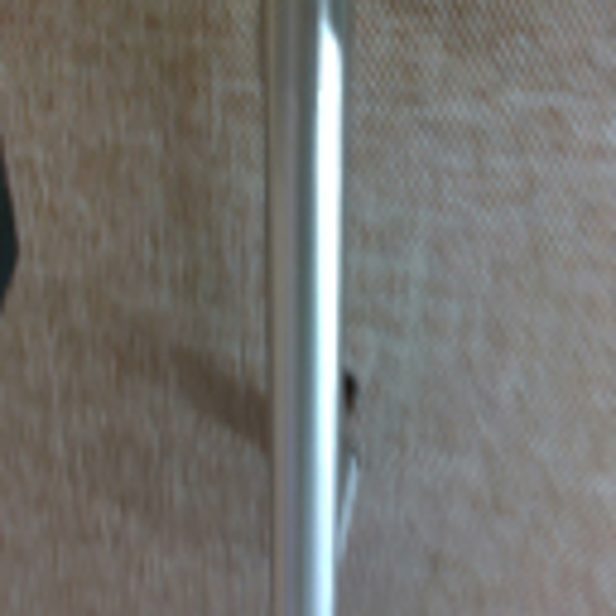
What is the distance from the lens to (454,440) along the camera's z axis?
0.129m

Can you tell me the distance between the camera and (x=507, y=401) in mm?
125

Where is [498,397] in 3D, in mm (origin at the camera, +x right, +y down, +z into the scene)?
(40, 14, 125)

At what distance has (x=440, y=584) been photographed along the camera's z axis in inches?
5.52

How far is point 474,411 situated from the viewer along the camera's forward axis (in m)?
0.127

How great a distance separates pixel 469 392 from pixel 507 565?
0.034 m

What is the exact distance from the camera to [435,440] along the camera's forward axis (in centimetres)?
13.0

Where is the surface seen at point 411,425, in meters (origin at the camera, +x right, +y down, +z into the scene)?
(0.022, 0.020, 0.130)

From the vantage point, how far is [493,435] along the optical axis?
128 millimetres

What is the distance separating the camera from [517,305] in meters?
0.119

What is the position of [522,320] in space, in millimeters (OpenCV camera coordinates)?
(43, 2, 120)

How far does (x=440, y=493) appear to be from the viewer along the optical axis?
0.133 metres

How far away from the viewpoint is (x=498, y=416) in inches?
4.98
